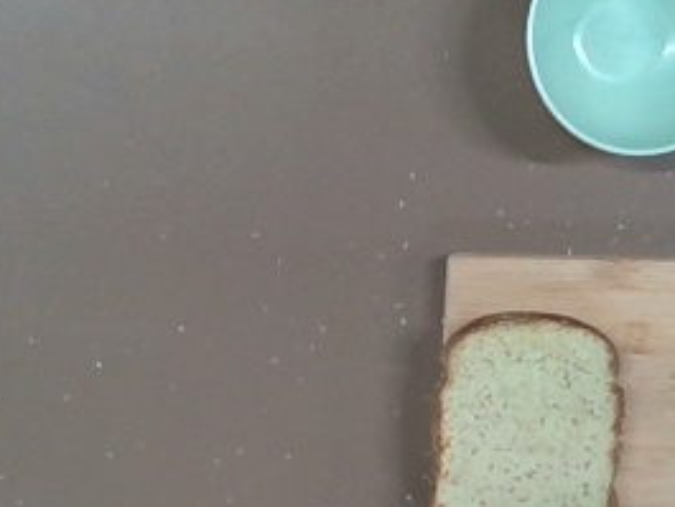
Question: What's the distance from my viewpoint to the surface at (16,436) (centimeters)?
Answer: 59.7 centimeters

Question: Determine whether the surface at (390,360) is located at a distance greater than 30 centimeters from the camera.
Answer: Yes

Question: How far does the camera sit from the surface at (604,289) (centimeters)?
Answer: 55.8 centimeters

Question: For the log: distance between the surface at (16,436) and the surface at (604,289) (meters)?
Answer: 0.362 meters

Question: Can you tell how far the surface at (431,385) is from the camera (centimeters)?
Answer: 58.6 centimeters

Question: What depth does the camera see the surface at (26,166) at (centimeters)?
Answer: 57.4 centimeters

